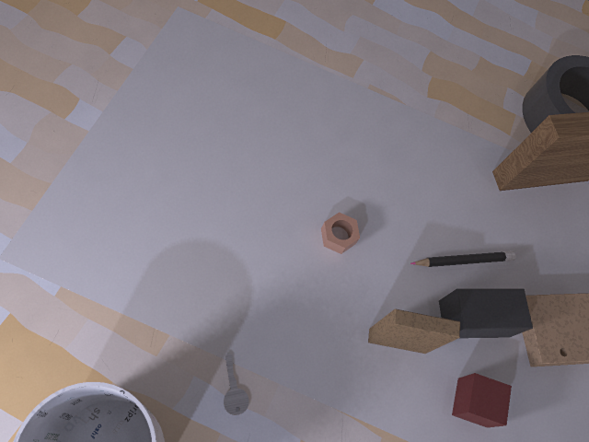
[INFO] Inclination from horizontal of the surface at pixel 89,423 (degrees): 0
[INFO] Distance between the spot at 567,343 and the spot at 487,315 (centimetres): 9.2
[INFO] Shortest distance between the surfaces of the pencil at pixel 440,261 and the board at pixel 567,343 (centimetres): 3.9
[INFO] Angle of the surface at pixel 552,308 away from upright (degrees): 90
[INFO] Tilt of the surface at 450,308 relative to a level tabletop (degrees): 90
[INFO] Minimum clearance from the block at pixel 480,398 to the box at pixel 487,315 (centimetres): 3.6
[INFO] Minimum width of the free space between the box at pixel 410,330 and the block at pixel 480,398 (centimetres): 3.6
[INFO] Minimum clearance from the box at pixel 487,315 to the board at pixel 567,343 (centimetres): 1.3
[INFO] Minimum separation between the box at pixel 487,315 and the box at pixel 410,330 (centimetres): 1.8
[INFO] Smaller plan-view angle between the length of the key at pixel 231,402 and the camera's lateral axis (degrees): 69
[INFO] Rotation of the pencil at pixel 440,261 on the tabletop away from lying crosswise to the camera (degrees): 7
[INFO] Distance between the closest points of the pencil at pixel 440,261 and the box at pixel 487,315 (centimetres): 3.3
